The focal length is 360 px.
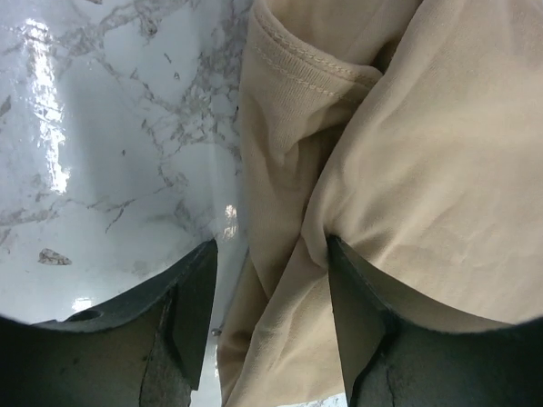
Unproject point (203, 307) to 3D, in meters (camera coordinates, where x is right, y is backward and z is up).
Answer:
(-0.023, -0.121, -0.035)

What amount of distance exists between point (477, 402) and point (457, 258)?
13.8 cm

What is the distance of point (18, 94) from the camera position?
0.10m

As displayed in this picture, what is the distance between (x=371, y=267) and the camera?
111 millimetres

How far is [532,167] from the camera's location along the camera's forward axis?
0.16 m

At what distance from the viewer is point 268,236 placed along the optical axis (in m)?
0.14

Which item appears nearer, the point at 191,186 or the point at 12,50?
the point at 12,50

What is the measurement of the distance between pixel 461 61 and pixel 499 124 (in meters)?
0.04

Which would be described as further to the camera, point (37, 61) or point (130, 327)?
point (37, 61)

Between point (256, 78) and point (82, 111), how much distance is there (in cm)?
5.6

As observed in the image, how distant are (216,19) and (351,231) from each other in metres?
0.09

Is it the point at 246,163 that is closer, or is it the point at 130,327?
the point at 130,327

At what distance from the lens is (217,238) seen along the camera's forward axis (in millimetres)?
152

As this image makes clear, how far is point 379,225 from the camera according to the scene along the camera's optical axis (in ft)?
0.47

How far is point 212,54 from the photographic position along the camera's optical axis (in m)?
0.12

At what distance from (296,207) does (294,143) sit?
24 millimetres

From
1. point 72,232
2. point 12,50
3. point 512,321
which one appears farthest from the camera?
point 512,321

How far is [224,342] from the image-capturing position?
17.4 centimetres

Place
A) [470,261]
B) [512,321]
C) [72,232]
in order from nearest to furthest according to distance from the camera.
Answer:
[72,232] < [470,261] < [512,321]

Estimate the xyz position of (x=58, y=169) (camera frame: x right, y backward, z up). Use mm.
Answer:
(-70, -117, 11)

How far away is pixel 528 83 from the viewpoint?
0.447 ft

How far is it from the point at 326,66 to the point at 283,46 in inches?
0.56

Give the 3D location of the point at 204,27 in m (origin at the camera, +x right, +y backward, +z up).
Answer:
(-0.021, -0.112, 0.056)
